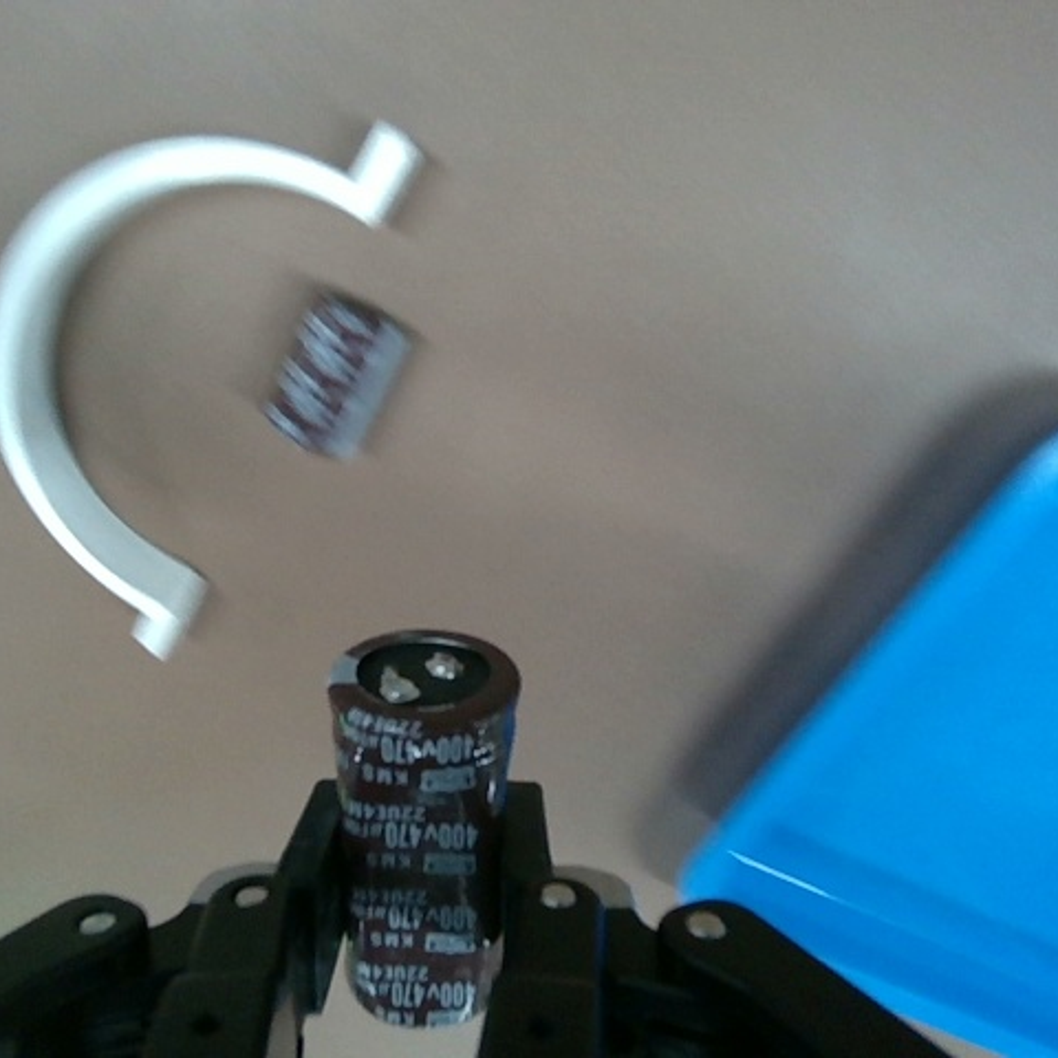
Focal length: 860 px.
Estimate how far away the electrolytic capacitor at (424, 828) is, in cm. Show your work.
Actual span ~ 2.4 cm
Opposite edges: (342, 828), (497, 828)
Span in the image = 497 - 342 = 155 px
Distance from the camera = focal length * actual span / span in the image = 860 * 2.4 / 155 = 13.3 cm
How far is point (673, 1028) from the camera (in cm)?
10.5
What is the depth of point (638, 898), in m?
0.396
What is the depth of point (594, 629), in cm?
33.5
